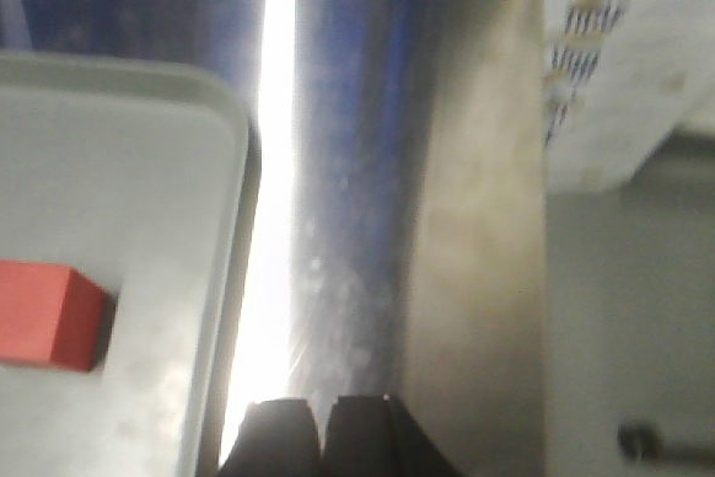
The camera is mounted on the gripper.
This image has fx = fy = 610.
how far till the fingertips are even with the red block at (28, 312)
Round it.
The red block at (28, 312) is 9 centimetres ahead.
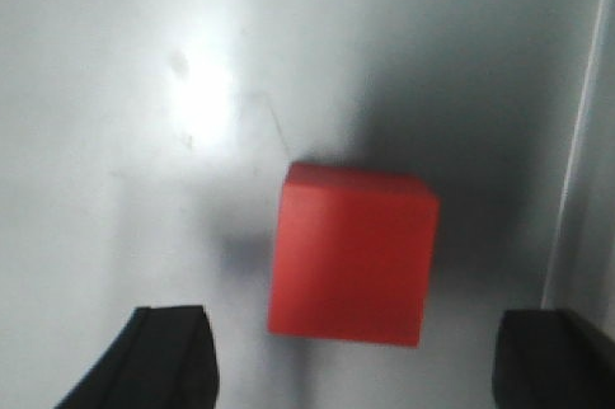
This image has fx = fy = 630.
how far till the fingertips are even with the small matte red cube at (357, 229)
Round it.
The small matte red cube at (357, 229) is 2 centimetres ahead.
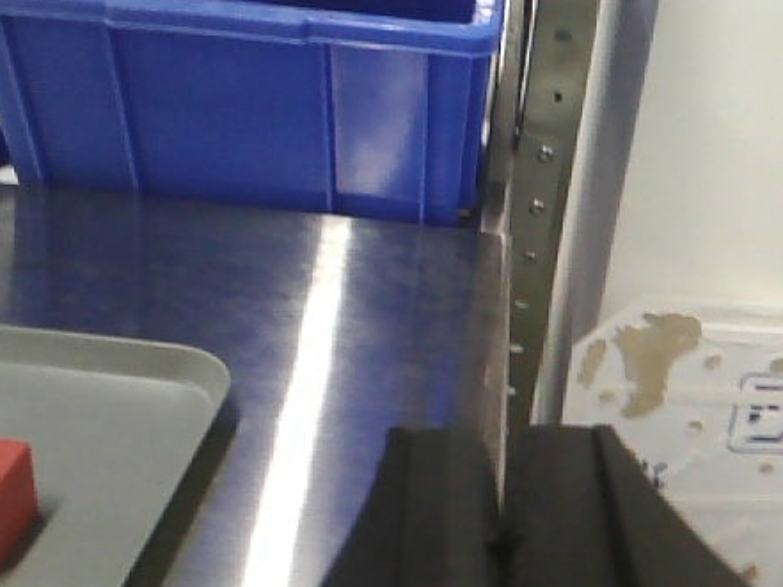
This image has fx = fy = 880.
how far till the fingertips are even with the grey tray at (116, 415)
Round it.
The grey tray at (116, 415) is 24 centimetres ahead.
